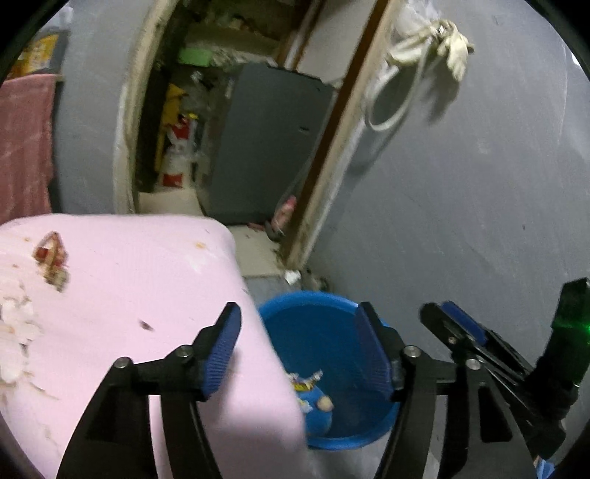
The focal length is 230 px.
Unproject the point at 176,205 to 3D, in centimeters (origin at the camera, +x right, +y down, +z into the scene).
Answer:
(-72.9, -26.0, 122.2)

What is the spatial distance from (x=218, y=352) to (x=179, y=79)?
1.663 metres

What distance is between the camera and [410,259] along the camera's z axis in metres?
0.664

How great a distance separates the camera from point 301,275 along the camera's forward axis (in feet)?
3.453

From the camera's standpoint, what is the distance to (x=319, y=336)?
0.429 m

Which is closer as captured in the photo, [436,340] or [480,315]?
[480,315]

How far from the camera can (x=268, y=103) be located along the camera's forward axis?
2.799ft

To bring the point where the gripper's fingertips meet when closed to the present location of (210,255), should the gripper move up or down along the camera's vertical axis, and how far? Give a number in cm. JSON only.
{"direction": "up", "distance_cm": 2.6}

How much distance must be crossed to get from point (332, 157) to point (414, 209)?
351 mm

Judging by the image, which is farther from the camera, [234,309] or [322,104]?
[322,104]

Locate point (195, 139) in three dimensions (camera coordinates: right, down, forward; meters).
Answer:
(-0.684, -0.739, 1.292)

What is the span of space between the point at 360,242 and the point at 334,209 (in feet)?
0.568

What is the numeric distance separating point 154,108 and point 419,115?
1.330m

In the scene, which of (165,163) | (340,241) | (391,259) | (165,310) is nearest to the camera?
(165,310)

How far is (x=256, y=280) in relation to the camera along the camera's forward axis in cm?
96.6

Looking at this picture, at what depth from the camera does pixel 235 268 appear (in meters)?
0.259

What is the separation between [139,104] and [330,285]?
1007 millimetres

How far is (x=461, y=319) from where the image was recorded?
156mm

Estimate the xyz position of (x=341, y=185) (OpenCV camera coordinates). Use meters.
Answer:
(0.176, -0.244, 0.846)

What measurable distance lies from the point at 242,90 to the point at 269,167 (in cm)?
42.0

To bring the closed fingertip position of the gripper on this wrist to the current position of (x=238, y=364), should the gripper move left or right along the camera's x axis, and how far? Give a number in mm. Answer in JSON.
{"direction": "left", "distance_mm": 45}

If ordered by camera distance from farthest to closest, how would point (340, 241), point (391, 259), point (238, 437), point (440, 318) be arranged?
1. point (340, 241)
2. point (391, 259)
3. point (440, 318)
4. point (238, 437)

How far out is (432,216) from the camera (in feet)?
1.943

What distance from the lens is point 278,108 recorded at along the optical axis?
0.892 m

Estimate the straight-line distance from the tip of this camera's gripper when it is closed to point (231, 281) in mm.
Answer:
122

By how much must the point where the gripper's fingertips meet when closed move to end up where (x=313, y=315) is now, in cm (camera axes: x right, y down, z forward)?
(3.2, 8.9, 27.1)

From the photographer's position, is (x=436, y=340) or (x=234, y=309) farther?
(x=436, y=340)
